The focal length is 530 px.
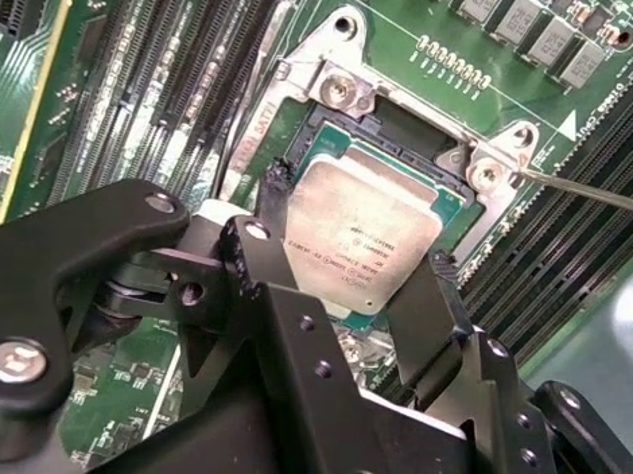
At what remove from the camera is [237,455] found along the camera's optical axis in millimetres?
66

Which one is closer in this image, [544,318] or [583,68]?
[583,68]

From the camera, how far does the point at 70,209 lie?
0.091 metres

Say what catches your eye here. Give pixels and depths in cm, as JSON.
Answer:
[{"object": "thin locking lever", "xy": [612, 202], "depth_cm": 11.6}]

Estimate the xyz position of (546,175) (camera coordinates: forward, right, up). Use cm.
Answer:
(13.8, 5.9, 1.6)

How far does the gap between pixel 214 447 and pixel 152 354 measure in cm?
11.9

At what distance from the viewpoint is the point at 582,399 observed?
115 millimetres

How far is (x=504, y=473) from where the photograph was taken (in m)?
0.078

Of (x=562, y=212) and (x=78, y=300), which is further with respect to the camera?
(x=562, y=212)

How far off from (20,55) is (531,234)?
14.4 centimetres

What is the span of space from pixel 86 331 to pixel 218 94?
0.221 feet

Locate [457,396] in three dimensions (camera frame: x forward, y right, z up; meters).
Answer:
(0.110, 0.029, -0.033)

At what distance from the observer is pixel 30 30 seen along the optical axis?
4.78 inches

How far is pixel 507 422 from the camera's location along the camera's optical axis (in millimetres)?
91

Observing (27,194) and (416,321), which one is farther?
(416,321)

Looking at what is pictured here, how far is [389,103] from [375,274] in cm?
4.7

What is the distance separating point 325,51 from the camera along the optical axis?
13.0cm

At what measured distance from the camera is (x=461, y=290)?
0.553 ft
